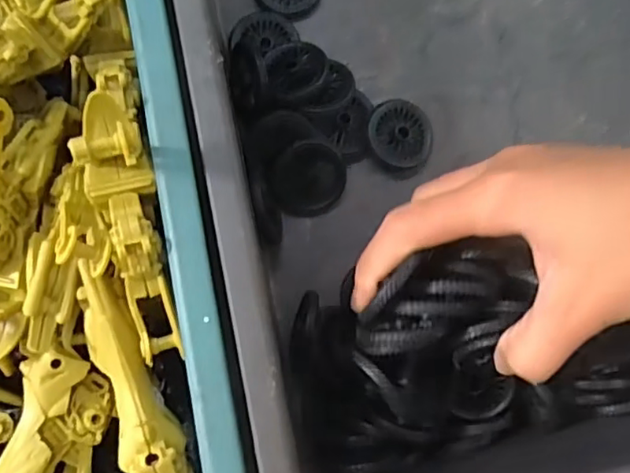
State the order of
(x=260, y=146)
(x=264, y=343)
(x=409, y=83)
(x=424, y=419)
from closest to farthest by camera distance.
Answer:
(x=264, y=343) < (x=424, y=419) < (x=260, y=146) < (x=409, y=83)

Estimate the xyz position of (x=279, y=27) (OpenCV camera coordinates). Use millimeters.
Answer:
(-19, -113, 322)

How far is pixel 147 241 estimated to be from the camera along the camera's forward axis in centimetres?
21.2

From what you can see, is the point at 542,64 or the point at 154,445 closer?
the point at 154,445

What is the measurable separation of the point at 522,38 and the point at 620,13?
0.065 m

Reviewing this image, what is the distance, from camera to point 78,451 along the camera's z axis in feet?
0.843

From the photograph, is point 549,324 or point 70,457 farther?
point 70,457

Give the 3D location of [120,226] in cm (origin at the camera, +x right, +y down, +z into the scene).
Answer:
(-6.9, -0.3, 21.2)

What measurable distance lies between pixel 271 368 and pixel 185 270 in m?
0.047

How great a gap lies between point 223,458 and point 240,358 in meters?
0.035

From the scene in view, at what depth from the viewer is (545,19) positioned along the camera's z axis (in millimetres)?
346

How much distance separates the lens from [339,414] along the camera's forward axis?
0.273m

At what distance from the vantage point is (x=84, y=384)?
26.1cm

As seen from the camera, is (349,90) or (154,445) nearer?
(154,445)

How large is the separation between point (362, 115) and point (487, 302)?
0.134m

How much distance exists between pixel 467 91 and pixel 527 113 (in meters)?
0.037

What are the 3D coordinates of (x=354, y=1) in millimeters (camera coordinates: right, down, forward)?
(23, -134, 339)

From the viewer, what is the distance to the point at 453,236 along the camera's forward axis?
0.726 ft

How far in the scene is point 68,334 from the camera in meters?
0.254

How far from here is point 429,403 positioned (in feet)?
0.836

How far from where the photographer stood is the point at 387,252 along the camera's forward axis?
230 mm

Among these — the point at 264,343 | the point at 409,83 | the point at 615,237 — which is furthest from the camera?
the point at 409,83

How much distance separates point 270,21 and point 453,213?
16.8 cm
